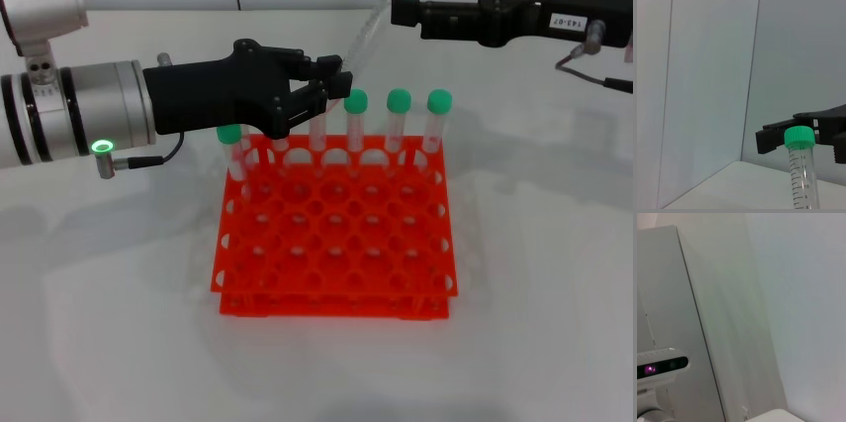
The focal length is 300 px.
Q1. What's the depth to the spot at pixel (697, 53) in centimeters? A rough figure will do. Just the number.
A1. 60

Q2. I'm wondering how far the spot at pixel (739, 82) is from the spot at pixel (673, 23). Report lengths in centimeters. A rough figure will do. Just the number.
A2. 33

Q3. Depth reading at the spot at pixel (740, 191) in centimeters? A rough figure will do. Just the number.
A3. 68

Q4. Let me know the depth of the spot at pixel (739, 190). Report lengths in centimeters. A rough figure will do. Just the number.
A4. 68

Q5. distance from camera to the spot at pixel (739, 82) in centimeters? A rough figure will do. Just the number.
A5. 81

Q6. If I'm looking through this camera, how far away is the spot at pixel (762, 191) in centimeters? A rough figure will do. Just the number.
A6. 70

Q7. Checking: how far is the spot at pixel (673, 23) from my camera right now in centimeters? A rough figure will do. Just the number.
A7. 51

